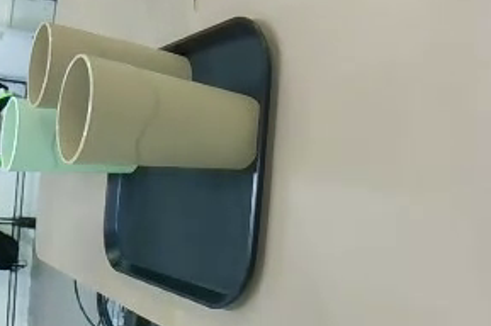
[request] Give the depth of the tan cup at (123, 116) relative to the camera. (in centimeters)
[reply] approximately 44.4 cm
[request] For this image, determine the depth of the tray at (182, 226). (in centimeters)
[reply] approximately 63.4 cm
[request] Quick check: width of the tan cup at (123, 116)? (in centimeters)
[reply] approximately 7.2 cm
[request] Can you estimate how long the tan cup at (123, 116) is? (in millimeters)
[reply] approximately 168 mm
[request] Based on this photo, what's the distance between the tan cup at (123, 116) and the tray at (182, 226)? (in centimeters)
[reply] approximately 21.2 cm
